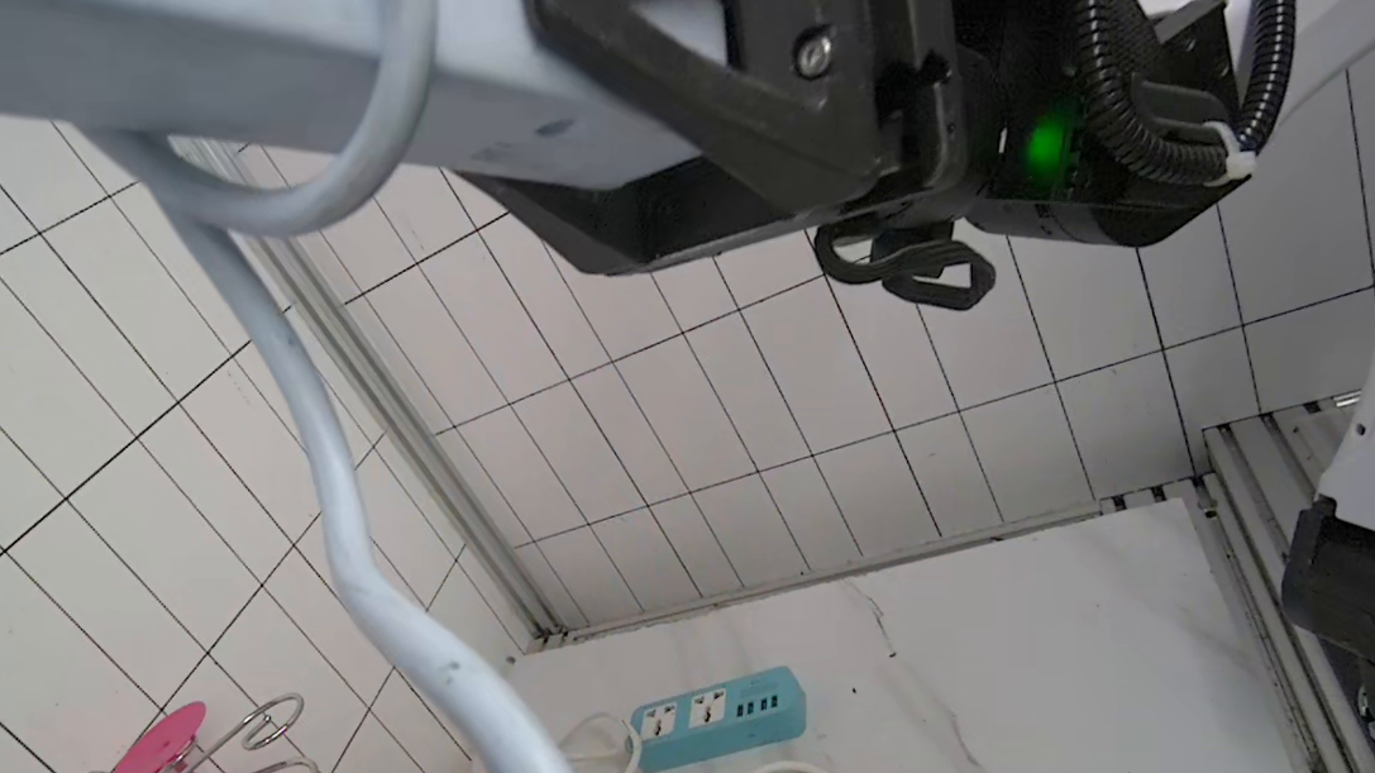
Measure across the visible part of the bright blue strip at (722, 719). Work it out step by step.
True size ≈ 14.1 cm
Opposite edges: (642, 743), (805, 696)
Apparent size = √((805 - 642)² + (743 - 696)²) = 170 px
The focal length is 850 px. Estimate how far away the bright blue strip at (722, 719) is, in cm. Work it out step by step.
Distance = focal length · true size / apparent size = 850 · 14.1 / 170 = 70.5 cm
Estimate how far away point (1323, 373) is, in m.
0.654
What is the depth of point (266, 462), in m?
0.776
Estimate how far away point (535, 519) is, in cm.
95.3
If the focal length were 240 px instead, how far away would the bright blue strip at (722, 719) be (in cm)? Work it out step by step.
Distance = focal length · true size / apparent size = 240 · 14.1 / 170 = 19.9 cm
